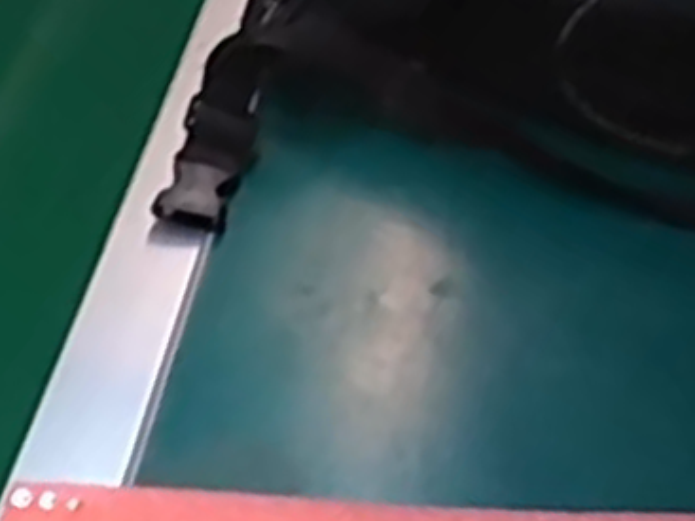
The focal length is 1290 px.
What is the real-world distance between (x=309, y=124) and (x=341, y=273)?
0.10m

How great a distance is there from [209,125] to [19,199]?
0.54 meters

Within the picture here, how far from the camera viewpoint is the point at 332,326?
511 millimetres

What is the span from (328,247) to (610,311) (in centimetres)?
12.3

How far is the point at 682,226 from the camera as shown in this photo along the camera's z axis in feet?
1.83

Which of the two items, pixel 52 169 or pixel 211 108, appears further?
pixel 52 169

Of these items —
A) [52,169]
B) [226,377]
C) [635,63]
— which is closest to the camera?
[226,377]

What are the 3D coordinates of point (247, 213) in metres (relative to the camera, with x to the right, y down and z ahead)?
(-0.043, -0.021, 0.568)

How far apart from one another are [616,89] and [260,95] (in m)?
0.16

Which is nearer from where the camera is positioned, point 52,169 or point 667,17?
point 667,17

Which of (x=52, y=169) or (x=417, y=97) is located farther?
(x=52, y=169)

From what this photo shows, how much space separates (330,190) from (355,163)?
20 mm

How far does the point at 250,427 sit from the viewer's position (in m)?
0.48

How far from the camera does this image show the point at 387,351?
50.6 centimetres

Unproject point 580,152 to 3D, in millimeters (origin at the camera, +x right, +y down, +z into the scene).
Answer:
(109, -51, 594)

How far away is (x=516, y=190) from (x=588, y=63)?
0.07m

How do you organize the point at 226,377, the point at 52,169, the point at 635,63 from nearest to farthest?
1. the point at 226,377
2. the point at 635,63
3. the point at 52,169

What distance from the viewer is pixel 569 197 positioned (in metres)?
0.57

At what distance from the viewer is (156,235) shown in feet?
1.83

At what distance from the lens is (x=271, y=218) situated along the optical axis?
56.4 cm

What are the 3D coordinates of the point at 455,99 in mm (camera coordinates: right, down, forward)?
(51, -76, 603)

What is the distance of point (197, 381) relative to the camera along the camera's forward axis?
0.50 meters

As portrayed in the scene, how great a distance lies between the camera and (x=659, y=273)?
21.43 inches
